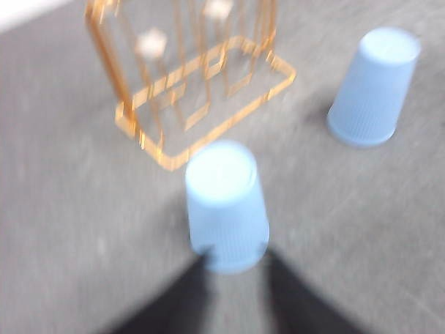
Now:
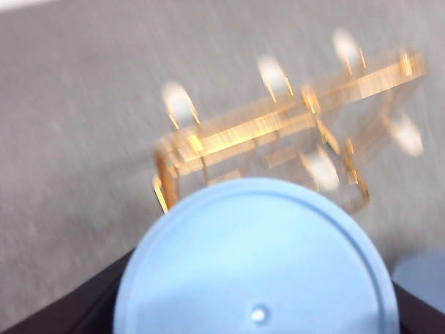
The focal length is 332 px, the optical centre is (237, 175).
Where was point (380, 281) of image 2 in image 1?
moved
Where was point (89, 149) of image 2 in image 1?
[55, 109]
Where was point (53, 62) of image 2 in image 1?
[11, 65]
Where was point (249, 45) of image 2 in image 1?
[167, 9]
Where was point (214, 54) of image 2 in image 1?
[141, 22]
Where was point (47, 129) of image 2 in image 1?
[17, 106]
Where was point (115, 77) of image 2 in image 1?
[63, 59]
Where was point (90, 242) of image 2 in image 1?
[72, 166]
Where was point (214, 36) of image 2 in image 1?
[137, 12]
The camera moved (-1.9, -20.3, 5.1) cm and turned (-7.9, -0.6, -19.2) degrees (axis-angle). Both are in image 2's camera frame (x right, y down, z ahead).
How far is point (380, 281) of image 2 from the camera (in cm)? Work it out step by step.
Match in image 1: it moved, so can't triangulate
Depth by eye ≈ 7.3 cm
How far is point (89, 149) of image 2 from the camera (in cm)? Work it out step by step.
Match in image 1: (55, 109)
Lens distortion: small
Corrected for the turn = (55, 109) rotated by (7.9, 0.6, 19.2) degrees = (91, 2)
Disparity in y = 2 − 149 = -147 px
Pixels from centre = 2 − 175 = -173 px
Depth = (focal length × move down − pixels from centre × move ahead) ÷ disparity = (332 × (-20.3) − (-173) × 5.1) ÷ (-147) = (-6739.6 − (-882.3)) ÷ (-147) = -5857.3 ÷ (-147) = 39.8 cm
